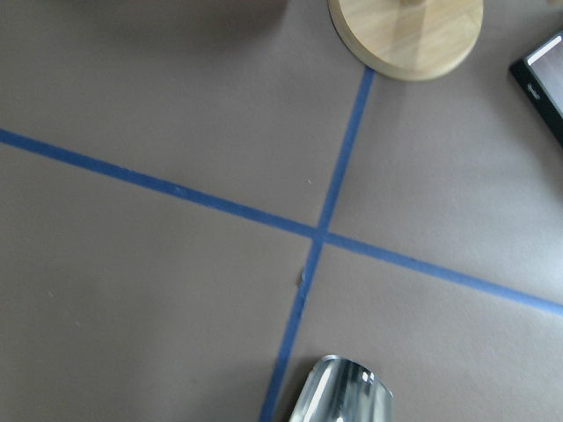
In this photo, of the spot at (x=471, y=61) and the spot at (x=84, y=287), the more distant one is the spot at (x=471, y=61).
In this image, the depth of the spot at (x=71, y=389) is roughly 296 mm.
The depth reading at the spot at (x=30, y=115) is 305 mm.
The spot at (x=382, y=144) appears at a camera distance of 359 mm.
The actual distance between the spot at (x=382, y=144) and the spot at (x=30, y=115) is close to 283 mm.
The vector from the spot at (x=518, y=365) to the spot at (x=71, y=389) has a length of 376 mm.
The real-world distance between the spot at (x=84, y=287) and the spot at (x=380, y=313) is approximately 237 mm.
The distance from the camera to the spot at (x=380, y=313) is 347 mm.
